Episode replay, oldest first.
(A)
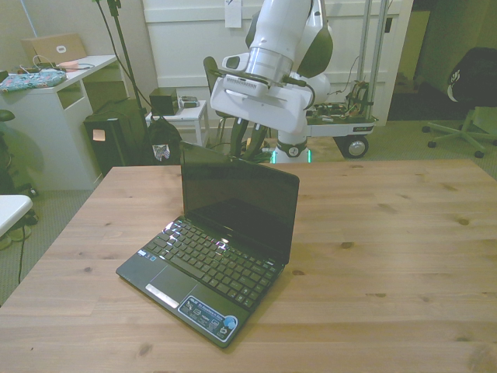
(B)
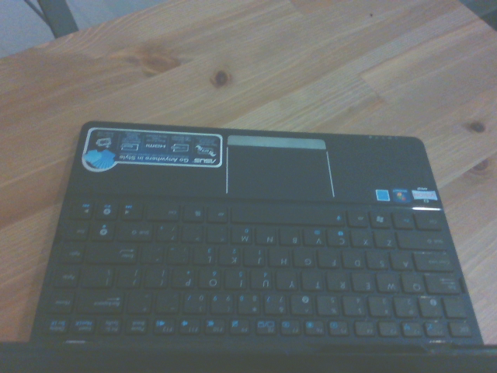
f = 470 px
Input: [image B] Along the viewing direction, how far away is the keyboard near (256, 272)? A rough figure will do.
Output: roughly 13 inches
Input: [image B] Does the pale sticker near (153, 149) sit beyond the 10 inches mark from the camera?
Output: yes
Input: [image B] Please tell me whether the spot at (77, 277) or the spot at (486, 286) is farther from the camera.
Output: the spot at (486, 286)
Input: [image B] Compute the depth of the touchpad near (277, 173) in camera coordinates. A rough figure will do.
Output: roughly 15 inches
